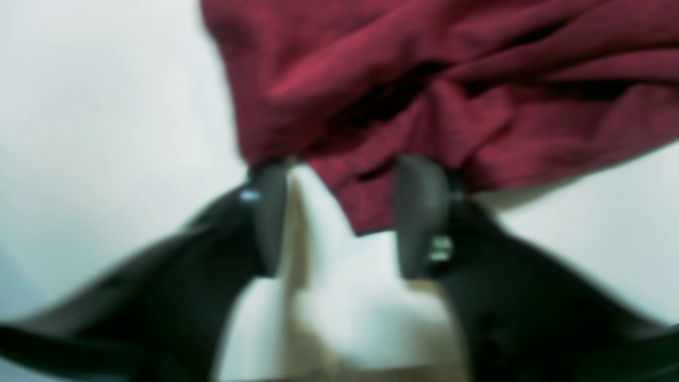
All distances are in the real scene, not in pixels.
the spot at (299, 293) / the spot at (560, 205) distance:
11.7 centimeters
the spot at (19, 252) camera depth:
15.3 centimeters
the spot at (389, 295) depth from viewpoint:
13.0 centimeters
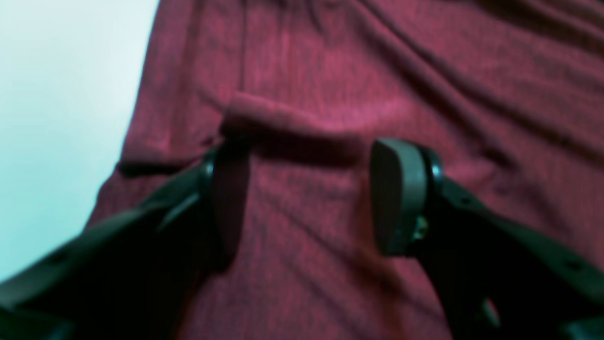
the spot at (417, 181) / the spot at (50, 41) distance:
16.1 centimeters
the spot at (32, 202) camera depth:
11.0 centimeters
the spot at (50, 41) depth from viewpoint:
12.4 centimeters
